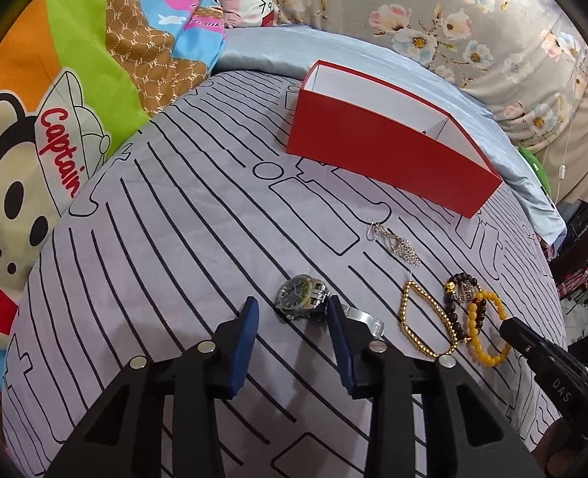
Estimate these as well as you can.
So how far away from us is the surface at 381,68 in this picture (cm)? about 51.5 cm
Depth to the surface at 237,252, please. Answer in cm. about 14.2 cm
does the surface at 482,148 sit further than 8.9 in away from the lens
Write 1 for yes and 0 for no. 1
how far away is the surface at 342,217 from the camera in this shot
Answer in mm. about 177 mm
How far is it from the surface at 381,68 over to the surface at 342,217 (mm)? about 623 mm
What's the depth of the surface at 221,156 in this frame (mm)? about 188 mm
